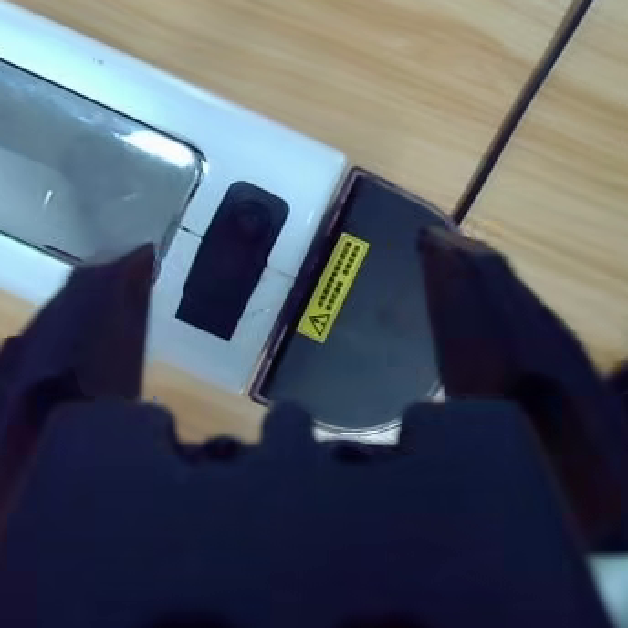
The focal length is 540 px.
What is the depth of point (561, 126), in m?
0.382
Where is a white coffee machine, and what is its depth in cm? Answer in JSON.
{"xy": [17, 161], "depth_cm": 16.9}
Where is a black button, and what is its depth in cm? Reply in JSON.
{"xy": [230, 256], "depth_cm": 16.7}
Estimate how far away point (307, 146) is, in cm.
18.3
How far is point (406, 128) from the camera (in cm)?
38.5
